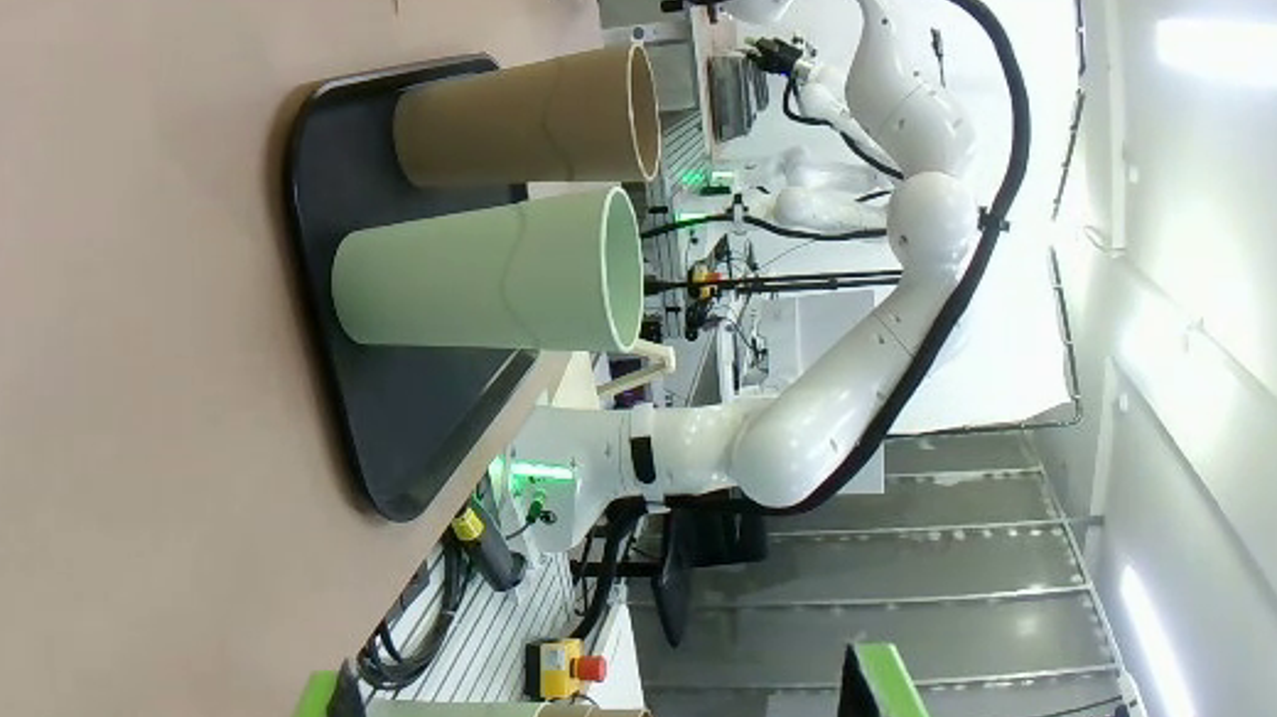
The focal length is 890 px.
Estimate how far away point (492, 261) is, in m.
0.43
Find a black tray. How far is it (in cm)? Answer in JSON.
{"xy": [413, 406], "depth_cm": 59.7}
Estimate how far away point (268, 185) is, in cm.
42.0
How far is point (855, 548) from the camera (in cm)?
431.9
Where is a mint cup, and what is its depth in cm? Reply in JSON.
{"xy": [543, 271], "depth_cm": 41.6}
